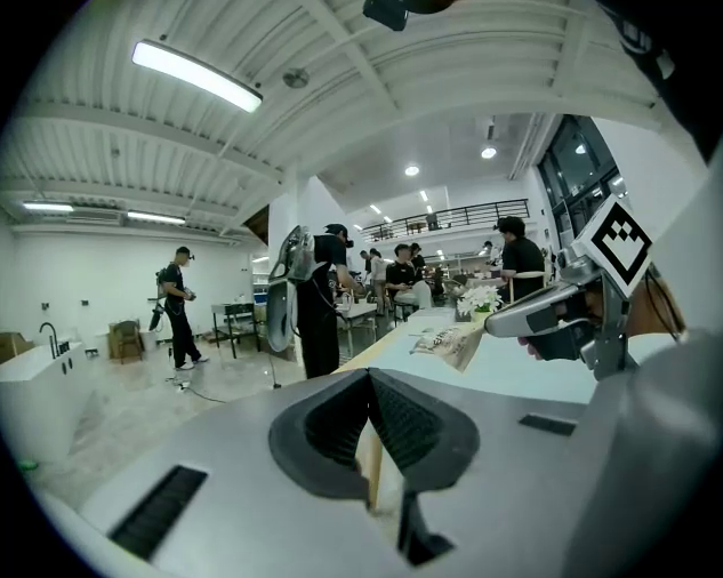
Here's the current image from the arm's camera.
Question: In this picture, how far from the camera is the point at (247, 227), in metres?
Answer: Approximately 3.62 m.

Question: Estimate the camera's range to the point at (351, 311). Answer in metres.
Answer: Approximately 1.36 m.

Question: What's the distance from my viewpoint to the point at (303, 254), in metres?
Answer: Approximately 1.03 m.

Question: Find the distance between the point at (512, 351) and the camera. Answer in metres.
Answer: Approximately 0.39 m.

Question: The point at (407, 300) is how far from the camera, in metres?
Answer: Approximately 2.19 m.

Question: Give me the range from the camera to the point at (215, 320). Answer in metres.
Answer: Approximately 2.73 m.

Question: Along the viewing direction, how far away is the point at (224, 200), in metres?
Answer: Approximately 2.65 m.

